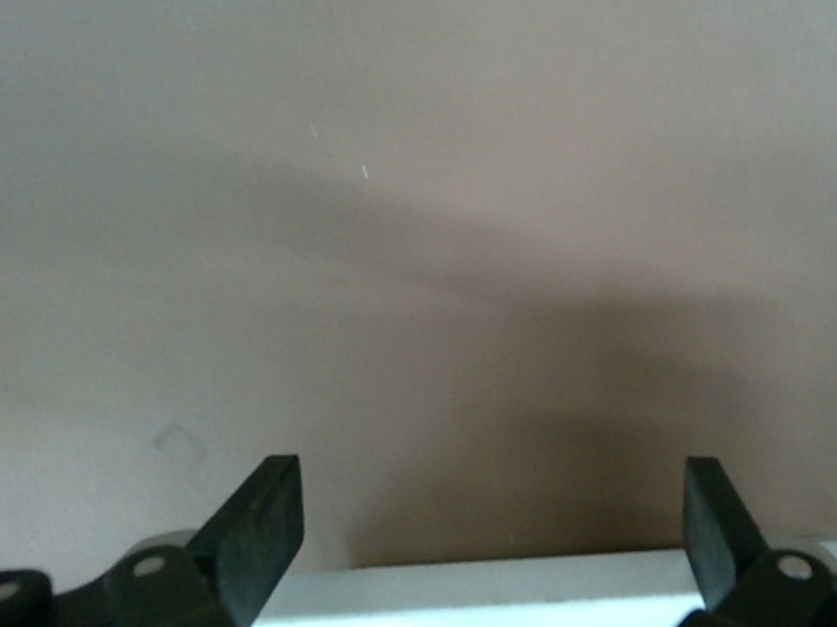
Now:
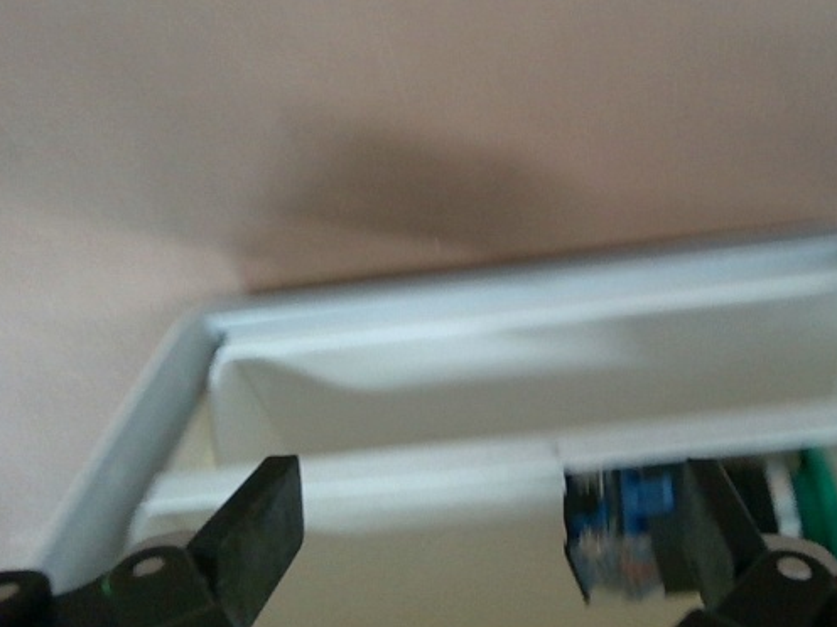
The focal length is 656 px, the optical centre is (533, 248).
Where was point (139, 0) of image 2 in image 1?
[325, 364]
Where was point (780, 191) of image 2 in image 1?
[778, 507]
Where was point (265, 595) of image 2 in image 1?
on the gripper
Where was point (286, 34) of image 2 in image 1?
[423, 389]
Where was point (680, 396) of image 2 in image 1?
out of view
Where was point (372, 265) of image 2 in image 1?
[457, 546]
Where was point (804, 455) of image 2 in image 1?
out of view
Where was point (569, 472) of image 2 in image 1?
out of view
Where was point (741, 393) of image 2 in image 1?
out of view
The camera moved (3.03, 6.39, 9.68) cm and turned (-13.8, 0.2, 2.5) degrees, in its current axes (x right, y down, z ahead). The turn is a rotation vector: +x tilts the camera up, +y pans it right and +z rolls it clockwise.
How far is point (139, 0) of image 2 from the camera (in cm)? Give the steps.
Same point in image 1: (325, 364)
Lens distortion: small
Without the rotation = (325, 364) rotated by (13.8, -0.2, -2.5) degrees = (327, 214)
Parallax in y = 214 - 0 = 214 px
Pixels from centre = 214 - 248 = -34 px
Depth = (focal length * move down - pixels from centre * move ahead) / parallax = (656 * 6.39 - (-34) * 9.68) / 214 = (4191.84 - (-329.12)) / 214 = 4520.96 / 214 = 21.1 cm
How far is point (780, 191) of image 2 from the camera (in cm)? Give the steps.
Same point in image 1: (778, 507)
Lens distortion: small
Without the rotation = (778, 507) rotated by (13.8, -0.2, -2.5) degrees = (768, 327)
Parallax in y = 327 - 191 = 136 px
Pixels from centre = 327 - 248 = 79 px
Depth = (focal length * move down - pixels from centre * move ahead) / parallax = (656 * 6.39 - 79 * 9.68) / 136 = (4191.84 - 764.72) / 136 = 3427.12 / 136 = 25.2 cm
